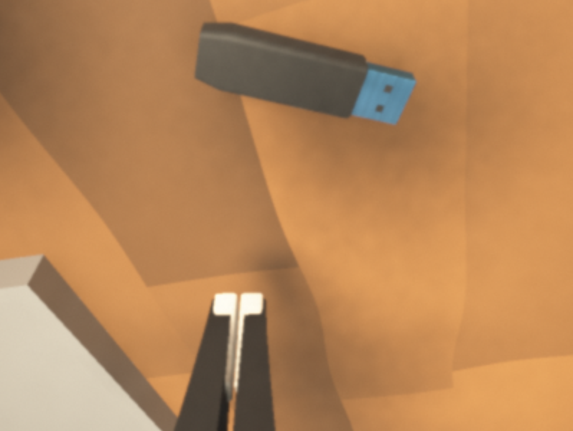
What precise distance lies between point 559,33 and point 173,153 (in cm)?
9.8

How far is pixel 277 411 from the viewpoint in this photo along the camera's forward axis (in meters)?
0.233

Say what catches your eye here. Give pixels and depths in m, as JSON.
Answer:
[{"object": "tray", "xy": [26, 377], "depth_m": 0.203}, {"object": "USB stick", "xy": [299, 73], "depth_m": 0.098}]

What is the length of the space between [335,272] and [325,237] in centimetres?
1.8

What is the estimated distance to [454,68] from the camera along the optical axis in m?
0.105

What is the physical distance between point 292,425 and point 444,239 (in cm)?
15.1

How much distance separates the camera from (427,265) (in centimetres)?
15.5

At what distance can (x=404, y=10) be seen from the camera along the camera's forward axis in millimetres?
96

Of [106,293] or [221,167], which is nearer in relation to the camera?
[221,167]

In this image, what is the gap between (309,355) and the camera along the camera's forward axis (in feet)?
0.642

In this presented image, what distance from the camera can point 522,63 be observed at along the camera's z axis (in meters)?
0.105

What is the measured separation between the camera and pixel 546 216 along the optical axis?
139mm

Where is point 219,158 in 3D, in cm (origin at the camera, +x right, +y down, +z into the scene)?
(-1.9, -1.6, 12.4)

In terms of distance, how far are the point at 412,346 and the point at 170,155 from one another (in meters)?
0.129

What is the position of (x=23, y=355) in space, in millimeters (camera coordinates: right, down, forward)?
(-110, 58, 191)

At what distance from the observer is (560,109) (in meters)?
0.113
